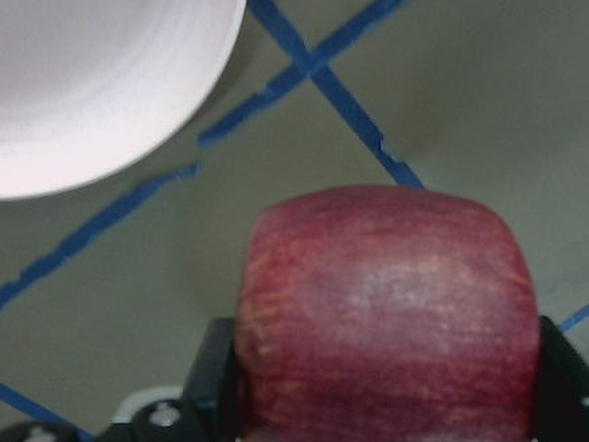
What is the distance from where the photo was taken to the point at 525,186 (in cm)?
32.6

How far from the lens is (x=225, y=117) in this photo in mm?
281

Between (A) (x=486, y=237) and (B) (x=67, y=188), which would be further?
(B) (x=67, y=188)

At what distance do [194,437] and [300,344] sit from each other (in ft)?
0.09

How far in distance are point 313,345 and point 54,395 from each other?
0.28 m

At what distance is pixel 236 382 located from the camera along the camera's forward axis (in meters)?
0.14

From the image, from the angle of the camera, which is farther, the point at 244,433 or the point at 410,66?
the point at 410,66

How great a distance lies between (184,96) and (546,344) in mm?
169

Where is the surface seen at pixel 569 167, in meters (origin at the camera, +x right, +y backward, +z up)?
(0.146, -0.324, 0.028)

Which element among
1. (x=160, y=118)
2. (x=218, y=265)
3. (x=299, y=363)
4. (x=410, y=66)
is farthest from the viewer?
(x=218, y=265)

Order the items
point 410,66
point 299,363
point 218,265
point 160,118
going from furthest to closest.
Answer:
1. point 218,265
2. point 410,66
3. point 160,118
4. point 299,363

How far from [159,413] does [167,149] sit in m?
0.19

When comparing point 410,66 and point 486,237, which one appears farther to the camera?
point 410,66

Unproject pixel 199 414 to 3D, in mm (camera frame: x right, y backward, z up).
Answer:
(-17, -115, -35)

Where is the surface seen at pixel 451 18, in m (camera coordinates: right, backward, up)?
(0.069, -0.272, 0.090)

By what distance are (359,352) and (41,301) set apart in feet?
0.80

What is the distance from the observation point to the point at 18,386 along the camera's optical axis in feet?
1.13

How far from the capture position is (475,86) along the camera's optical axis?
0.29 metres

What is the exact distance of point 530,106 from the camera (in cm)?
30.2

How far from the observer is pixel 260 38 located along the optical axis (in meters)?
0.27

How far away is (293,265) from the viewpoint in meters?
0.13

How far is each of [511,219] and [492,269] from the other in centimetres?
22.6

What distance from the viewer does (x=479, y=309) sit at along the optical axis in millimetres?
120
